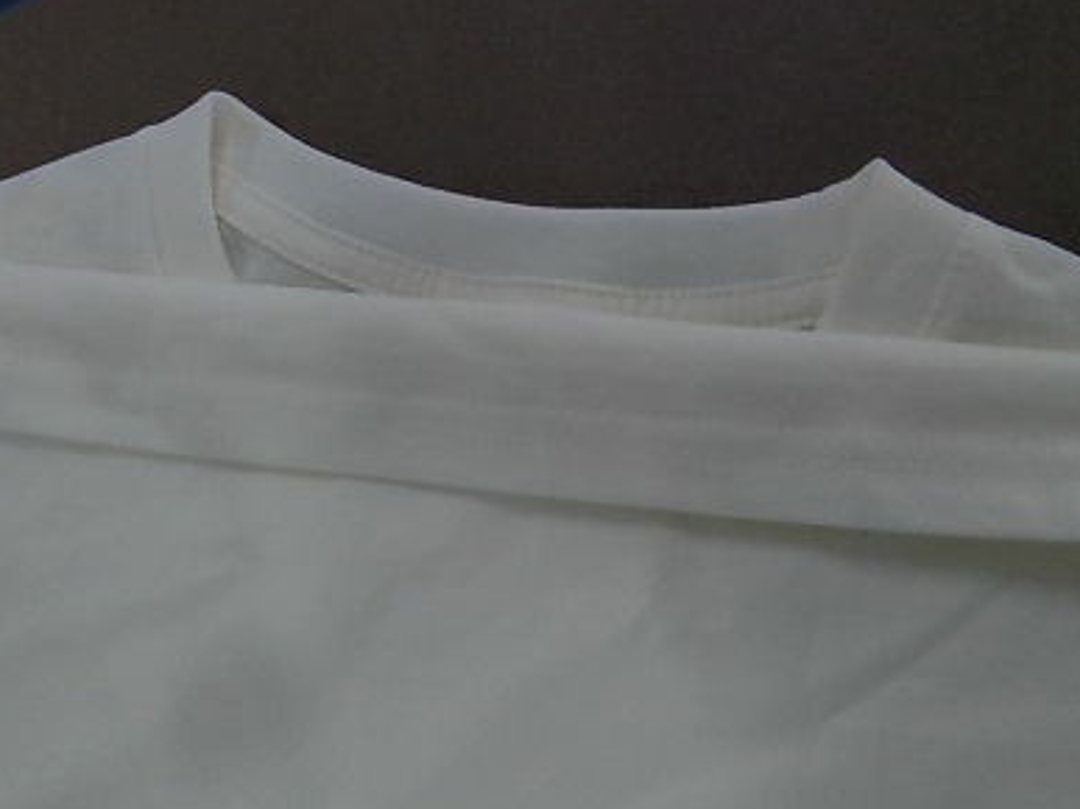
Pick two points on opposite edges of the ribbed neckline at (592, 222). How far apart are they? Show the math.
Actual size ≈ 19.2 cm
Opposite edges: (155, 178), (949, 259)
Size in pixels = sqrt((949 - 155)^2 + (259 - 178)^2) = 798 px
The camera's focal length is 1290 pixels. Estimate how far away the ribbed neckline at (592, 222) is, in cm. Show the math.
Distance = focal length * actual size / size in pixels = 1290 * 19.2 / 798 = 31.0 cm
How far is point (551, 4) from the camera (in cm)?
30.0
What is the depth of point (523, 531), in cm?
29.9
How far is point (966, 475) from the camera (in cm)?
26.1
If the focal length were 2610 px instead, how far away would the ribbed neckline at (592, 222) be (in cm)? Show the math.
Distance = focal length * actual size / size in pixels = 2610 * 19.2 / 798 = 62.8 cm
